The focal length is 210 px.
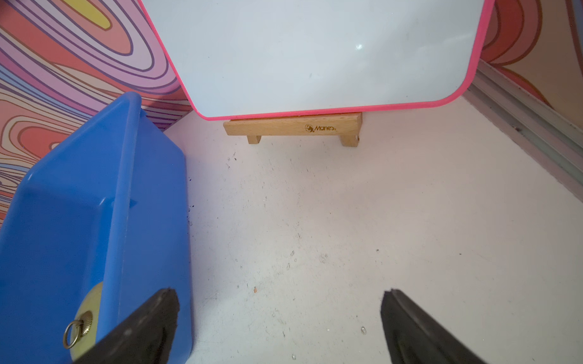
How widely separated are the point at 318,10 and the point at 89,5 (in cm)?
39.6

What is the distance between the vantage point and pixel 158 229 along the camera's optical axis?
0.893 ft

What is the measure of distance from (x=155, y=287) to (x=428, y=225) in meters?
0.305

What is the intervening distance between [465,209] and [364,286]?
4.83 inches

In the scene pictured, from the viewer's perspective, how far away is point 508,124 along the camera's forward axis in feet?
0.777

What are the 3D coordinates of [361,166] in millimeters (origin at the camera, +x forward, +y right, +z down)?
(274, 89, -18)

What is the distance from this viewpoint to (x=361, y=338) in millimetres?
210

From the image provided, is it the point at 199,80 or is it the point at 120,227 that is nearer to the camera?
the point at 120,227

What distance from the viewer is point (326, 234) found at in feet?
0.850

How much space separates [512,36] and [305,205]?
0.315m

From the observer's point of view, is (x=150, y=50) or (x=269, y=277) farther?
(x=150, y=50)

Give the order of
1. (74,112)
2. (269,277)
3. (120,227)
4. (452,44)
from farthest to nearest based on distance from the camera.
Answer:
(74,112)
(269,277)
(120,227)
(452,44)

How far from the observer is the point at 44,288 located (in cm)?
34.6

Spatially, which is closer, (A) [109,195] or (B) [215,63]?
(B) [215,63]

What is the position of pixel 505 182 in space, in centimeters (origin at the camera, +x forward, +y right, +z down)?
(21.5, 20.7, 0.0)

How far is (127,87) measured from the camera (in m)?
0.435

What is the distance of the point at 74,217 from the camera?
0.423 metres

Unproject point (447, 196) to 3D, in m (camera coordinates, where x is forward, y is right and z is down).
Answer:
(0.228, 0.162, 0.014)

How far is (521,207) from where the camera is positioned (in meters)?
0.203

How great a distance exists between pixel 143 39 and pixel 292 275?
1.531 feet

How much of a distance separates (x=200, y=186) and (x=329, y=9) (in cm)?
30.7

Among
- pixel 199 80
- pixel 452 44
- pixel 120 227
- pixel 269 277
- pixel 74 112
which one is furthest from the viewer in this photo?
pixel 74 112

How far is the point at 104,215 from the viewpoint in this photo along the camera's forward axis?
456 millimetres
